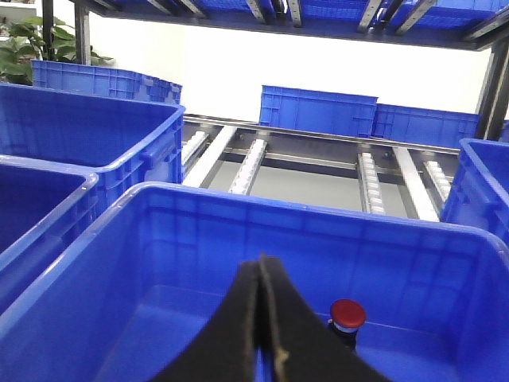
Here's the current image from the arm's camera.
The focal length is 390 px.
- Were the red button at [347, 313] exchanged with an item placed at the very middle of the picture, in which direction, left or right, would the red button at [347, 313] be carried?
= left
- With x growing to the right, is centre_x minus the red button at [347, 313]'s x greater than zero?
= no
